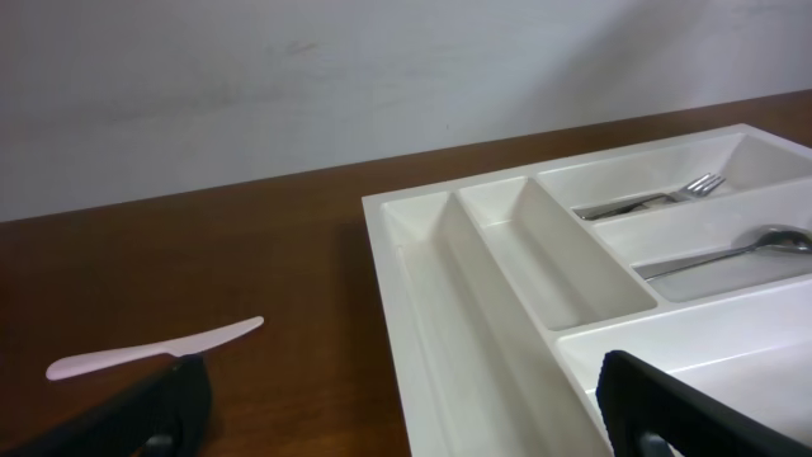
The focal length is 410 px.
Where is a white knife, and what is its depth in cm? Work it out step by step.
Location: (74, 366)
Edges: (46, 373), (255, 328)
Size in the image = sqrt((255 - 46)^2 + (373 - 328)^2) = 214 px
Real size ≈ 17.0 cm
Distance from the camera = focal length * real size / size in the image = 410 * 17.0 / 214 = 32.6 cm
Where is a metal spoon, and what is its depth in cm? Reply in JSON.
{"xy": [782, 239], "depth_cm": 34.9}
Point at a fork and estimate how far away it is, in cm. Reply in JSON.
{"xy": [703, 184], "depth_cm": 45.2}
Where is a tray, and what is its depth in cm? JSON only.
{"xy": [517, 296], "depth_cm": 27.8}
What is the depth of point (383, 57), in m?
0.55
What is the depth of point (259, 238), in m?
0.48
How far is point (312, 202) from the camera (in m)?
0.54
